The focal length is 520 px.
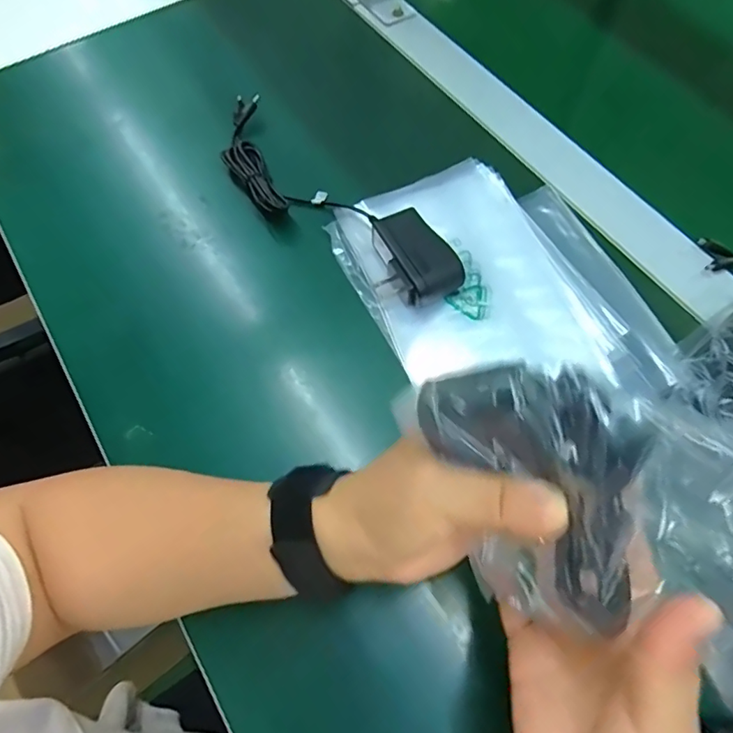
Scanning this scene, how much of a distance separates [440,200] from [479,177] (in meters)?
0.041

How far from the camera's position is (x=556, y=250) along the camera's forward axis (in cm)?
40.9

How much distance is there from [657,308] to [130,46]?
0.556 m

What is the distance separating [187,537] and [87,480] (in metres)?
0.064

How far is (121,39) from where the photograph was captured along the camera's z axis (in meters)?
0.532

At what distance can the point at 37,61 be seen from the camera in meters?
0.516

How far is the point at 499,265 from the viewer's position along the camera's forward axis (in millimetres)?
402

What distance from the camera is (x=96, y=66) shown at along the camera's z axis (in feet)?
1.689

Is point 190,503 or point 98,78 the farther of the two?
point 98,78

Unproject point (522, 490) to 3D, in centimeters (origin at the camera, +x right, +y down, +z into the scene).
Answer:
(5.7, 4.5, 18.9)

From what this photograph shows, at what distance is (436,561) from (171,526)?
145mm

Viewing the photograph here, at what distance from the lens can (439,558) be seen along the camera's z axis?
0.231 metres

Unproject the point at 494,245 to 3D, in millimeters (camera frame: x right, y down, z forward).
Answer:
(102, -96, 410)

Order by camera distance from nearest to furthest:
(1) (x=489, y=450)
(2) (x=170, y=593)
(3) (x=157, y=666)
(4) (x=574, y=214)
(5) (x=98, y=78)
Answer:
(1) (x=489, y=450) < (2) (x=170, y=593) < (4) (x=574, y=214) < (5) (x=98, y=78) < (3) (x=157, y=666)

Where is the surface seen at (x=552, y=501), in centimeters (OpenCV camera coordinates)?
(6.7, 4.9, 18.7)

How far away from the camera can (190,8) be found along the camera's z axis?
1.800 ft

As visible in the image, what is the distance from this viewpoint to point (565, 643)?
223 millimetres

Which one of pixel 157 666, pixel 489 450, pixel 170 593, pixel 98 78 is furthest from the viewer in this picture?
pixel 157 666

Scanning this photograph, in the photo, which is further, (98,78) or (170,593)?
(98,78)

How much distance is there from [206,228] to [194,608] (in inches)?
11.24

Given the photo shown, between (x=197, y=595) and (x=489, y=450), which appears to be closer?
(x=489, y=450)

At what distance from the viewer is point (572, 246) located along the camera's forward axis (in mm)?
409

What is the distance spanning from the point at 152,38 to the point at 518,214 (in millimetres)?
420
